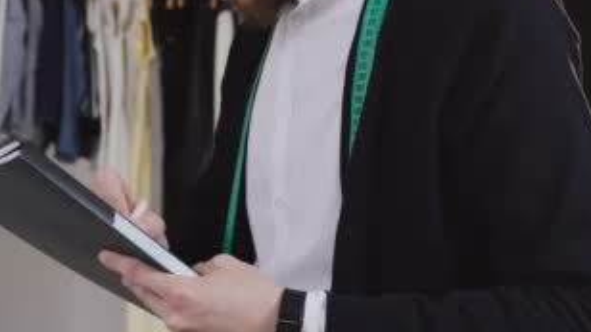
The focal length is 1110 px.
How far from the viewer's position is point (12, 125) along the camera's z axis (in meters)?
3.30

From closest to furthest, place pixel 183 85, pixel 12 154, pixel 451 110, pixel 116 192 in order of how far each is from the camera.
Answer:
1. pixel 12 154
2. pixel 451 110
3. pixel 116 192
4. pixel 183 85

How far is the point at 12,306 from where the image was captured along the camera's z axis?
399 centimetres

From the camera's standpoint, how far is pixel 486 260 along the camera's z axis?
950 millimetres

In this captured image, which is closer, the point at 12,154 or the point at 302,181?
the point at 12,154

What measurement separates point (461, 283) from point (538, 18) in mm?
231

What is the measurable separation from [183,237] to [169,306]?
0.37 metres

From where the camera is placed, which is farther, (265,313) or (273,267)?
(273,267)

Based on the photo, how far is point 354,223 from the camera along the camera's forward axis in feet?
3.16

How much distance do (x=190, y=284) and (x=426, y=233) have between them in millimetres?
207

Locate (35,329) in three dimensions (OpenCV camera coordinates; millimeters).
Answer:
(-964, 605, 4050)

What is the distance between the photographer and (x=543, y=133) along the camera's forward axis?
891 millimetres

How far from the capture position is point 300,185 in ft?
3.51

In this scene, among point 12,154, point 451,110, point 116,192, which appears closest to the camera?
point 12,154

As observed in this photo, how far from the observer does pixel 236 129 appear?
1.23 meters

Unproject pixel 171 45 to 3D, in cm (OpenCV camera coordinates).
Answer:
(-36, -36, 327)

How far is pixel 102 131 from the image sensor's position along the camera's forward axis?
3285mm

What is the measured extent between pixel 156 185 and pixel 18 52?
0.58 meters

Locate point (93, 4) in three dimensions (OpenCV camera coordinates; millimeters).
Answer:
(-609, -485, 3334)

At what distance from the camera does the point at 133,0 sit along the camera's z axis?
10.9 feet

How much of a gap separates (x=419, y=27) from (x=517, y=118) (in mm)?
133

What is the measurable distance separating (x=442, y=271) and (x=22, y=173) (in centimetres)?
36

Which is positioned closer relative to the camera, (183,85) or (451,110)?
(451,110)
